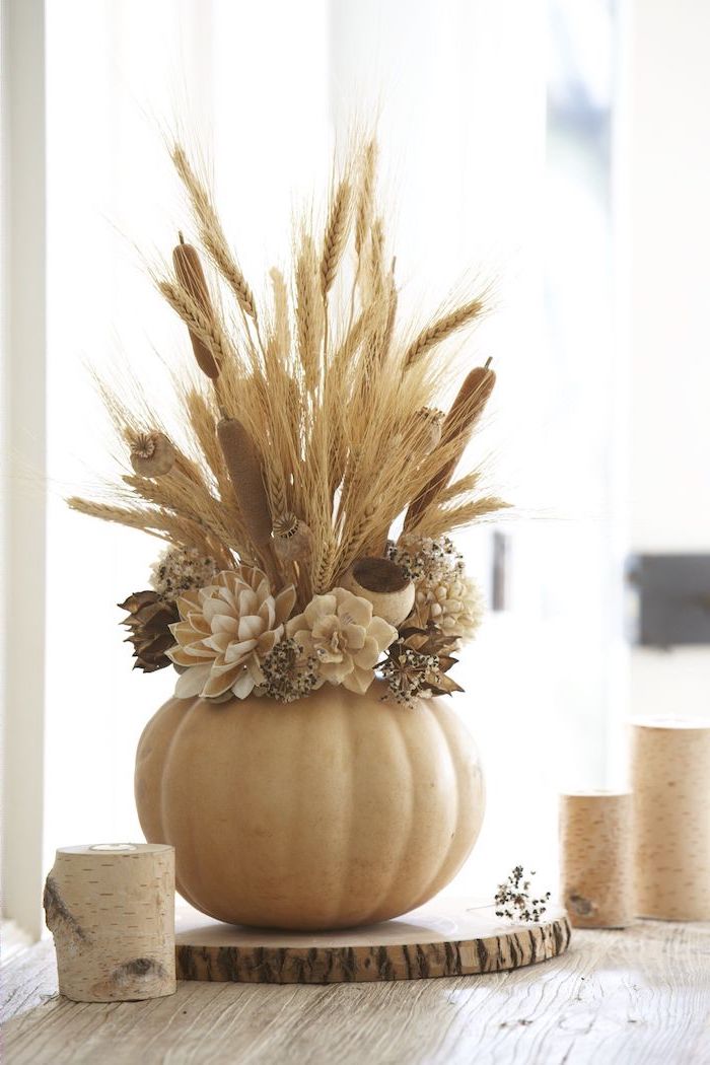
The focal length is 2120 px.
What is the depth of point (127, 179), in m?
1.80
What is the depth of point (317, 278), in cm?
142.7
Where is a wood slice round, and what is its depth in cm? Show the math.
Position in the image: (367, 946)
Edge pixels: (175, 956), (568, 937)
Size in pixels = √((568 - 175)² + (956 - 937)²) = 393 px
Real size ≈ 26.0 cm
Distance from the camera = focal length × real size / size in pixels = 2120 × 26.0 / 393 = 140.3 cm
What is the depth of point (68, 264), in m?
1.69
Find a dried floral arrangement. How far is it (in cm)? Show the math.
Position in the image: (302, 469)
Edge pixels: (294, 699), (362, 145)
Size in pixels = √((362 - 294)² + (699 - 145)²) = 558 px
Real size ≈ 37.7 cm
Distance from the camera = focal length × real size / size in pixels = 2120 × 37.7 / 558 = 143.2 cm
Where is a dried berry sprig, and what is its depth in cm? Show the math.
Position in the image: (420, 665)
Edge pixels: (391, 697), (446, 636)
Size in pixels = √((446 - 391)² + (697 - 636)²) = 82 px
Real size ≈ 5.5 cm
Distance from the camera = focal length × real size / size in pixels = 2120 × 5.5 / 82 = 142.2 cm
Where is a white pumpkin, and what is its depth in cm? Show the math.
Position in the image: (310, 803)
Edge pixels: (138, 800), (480, 809)
Size in pixels = √((480 - 138)² + (809 - 800)²) = 342 px
Real size ≈ 22.6 cm
Distance from the camera = focal length × real size / size in pixels = 2120 × 22.6 / 342 = 140.1 cm
